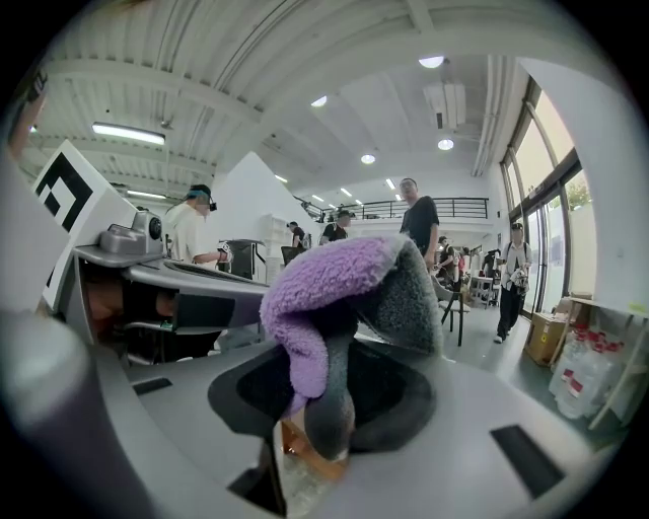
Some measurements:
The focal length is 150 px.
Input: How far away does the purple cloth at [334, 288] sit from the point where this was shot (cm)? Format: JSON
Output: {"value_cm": 6}
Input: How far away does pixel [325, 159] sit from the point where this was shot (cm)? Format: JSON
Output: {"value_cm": 482}
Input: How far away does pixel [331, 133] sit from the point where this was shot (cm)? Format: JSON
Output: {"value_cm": 361}
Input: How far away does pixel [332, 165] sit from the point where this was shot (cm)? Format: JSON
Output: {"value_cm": 511}
